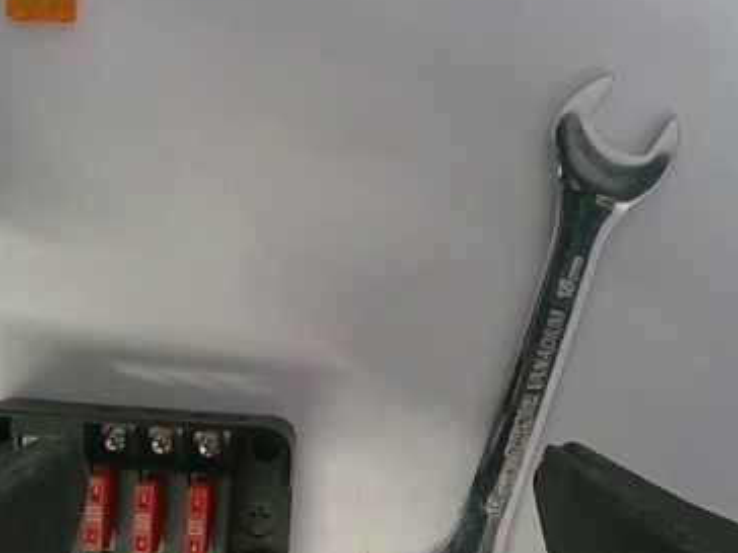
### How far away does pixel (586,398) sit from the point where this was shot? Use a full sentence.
The z-distance from the camera to pixel (586,398) is 0.225 meters.

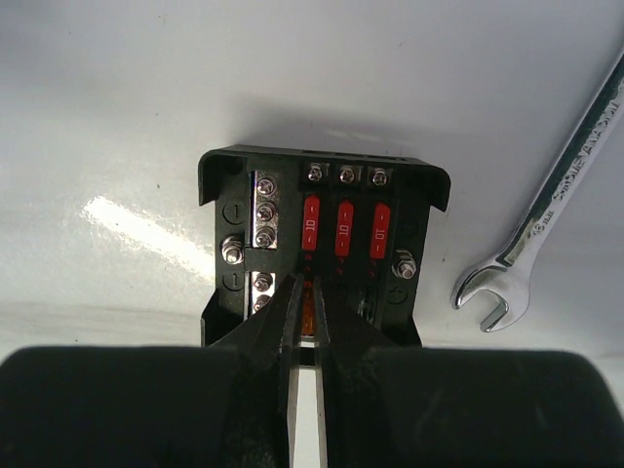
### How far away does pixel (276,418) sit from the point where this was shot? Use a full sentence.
The z-distance from the camera to pixel (276,418) is 0.056 meters.

